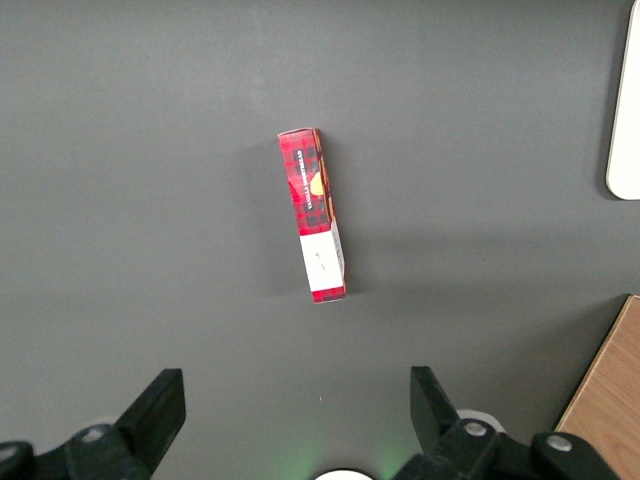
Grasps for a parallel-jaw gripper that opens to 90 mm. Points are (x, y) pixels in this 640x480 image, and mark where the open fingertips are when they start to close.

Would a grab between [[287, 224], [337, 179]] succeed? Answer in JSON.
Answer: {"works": true}

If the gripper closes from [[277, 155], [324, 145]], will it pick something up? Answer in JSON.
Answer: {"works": false, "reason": "off_balance"}

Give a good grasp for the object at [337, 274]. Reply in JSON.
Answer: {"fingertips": [[292, 220], [337, 211]]}

